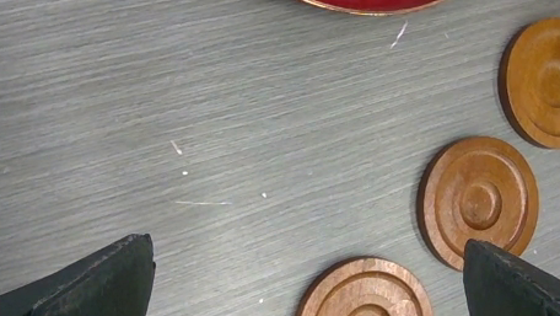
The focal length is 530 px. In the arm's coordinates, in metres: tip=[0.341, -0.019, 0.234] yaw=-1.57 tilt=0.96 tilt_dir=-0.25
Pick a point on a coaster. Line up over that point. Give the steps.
Coaster: at (364, 314)
Going straight down, the gripper lands at: (204, 222)
Offset right in the picture ≈ 0.116 m
Offset up in the picture ≈ -0.068 m
Picture right, in the arm's axes = (cos(yaw), sin(yaw)) = (cos(-1.57), sin(-1.57)) = (0.001, -1.000)
Picture up, in the arm's axes = (-sin(yaw), cos(yaw)) = (1.000, 0.001)
Move = offset right × picture right + offset up × picture up = 0.116 × (0.001, -1.000) + (-0.068) × (1.000, 0.001) = (-0.068, -0.116) m
New position = tip + move = (0.341, -0.019) + (-0.068, -0.116) = (0.273, -0.135) m
Length of the move = √((-0.068)² + (-0.116)²) = 0.134 m
Lined up before moving (within 0.02 m)? 0.134 ≥ 0.02, so no
